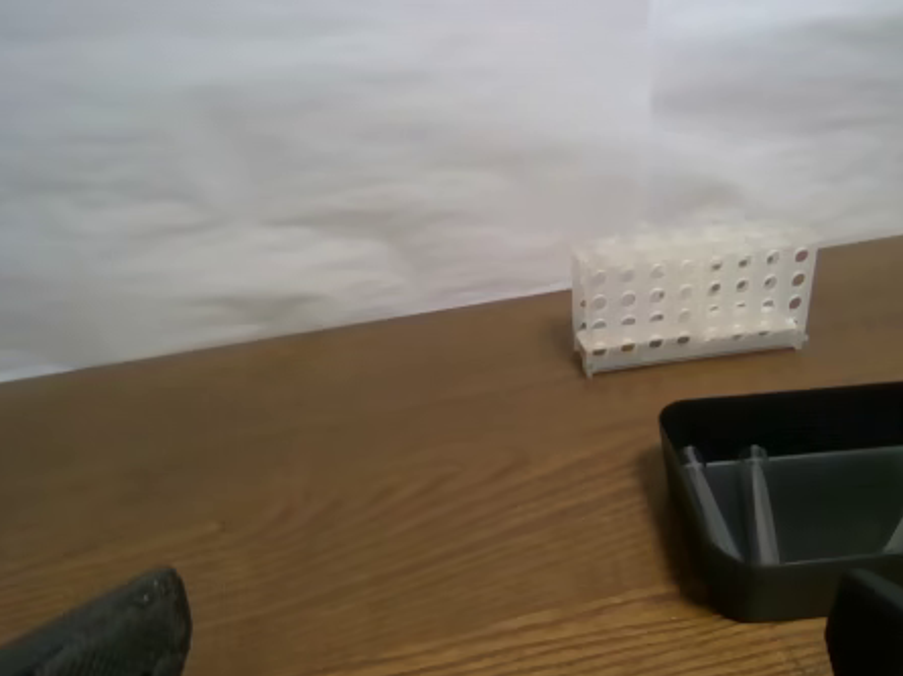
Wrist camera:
1. Hey, how wide's the white rack? Give it in inches.
3.8
2. What is the length of the white rack at its widest or tallest, whichever is longer? Give it in inches.
7.6
3. How far apart, point to point, are the white rack located at (686, 295) and the black tray located at (879, 478)? Give it in inches.
7.1
